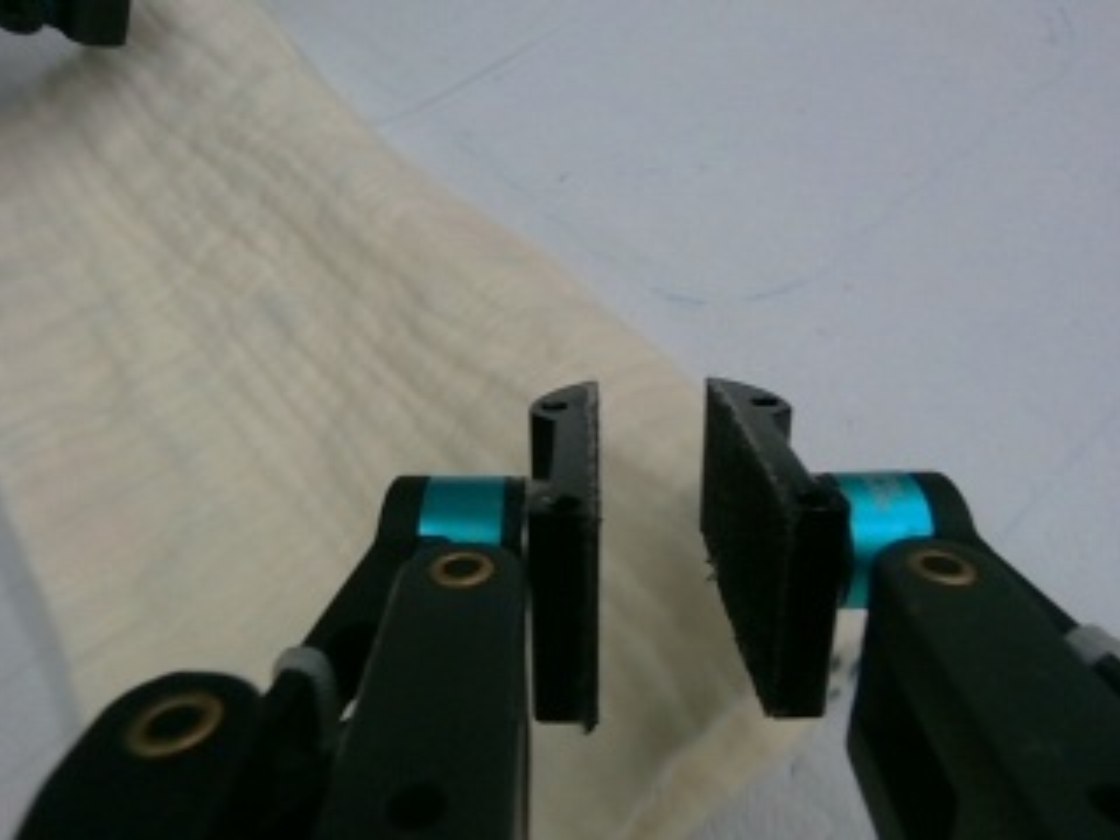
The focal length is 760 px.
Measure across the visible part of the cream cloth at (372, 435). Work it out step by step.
Physical size ≈ 14.8 cm
Endpoints: (38, 580), (626, 325)
Size in the image = √((626 - 38)² + (580 - 325)²) = 641 px
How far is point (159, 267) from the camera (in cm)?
22.2
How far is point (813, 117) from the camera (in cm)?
22.4
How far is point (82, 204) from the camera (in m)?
0.242
